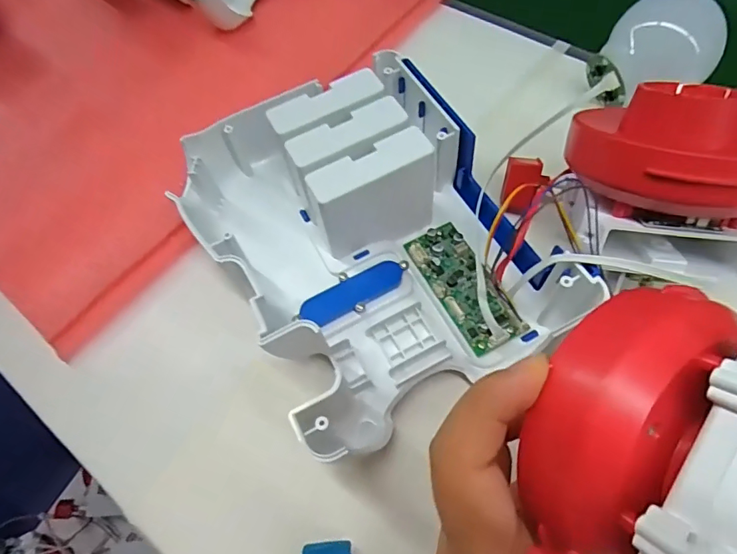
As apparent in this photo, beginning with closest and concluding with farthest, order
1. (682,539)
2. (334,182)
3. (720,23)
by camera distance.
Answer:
(682,539) → (334,182) → (720,23)

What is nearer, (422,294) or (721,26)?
(422,294)

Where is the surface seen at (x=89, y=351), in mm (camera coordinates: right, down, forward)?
(-145, 39, 248)

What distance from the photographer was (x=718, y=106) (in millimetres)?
193

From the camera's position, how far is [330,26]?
344mm

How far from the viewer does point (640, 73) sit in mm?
283

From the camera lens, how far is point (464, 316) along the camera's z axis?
0.233m

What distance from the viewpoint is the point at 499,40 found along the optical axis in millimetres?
340

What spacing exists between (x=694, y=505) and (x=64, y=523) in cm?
68.7

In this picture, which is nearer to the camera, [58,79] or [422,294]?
[422,294]

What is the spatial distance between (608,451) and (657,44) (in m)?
0.260

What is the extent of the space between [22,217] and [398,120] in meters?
0.223

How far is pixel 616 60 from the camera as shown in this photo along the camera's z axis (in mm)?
285

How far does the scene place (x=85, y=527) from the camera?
23.38 inches

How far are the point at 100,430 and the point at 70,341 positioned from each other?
50 millimetres

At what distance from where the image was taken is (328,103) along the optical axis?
0.762 feet

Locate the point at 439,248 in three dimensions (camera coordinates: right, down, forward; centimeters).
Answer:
(3.7, -1.5, 25.0)

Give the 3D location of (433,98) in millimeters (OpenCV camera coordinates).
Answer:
(34, -93, 250)

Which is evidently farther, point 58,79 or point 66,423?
point 58,79

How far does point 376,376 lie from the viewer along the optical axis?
0.215 metres

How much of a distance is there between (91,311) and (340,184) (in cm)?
15.1

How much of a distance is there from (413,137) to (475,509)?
0.157m

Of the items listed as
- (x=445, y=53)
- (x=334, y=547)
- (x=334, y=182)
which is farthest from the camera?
(x=445, y=53)
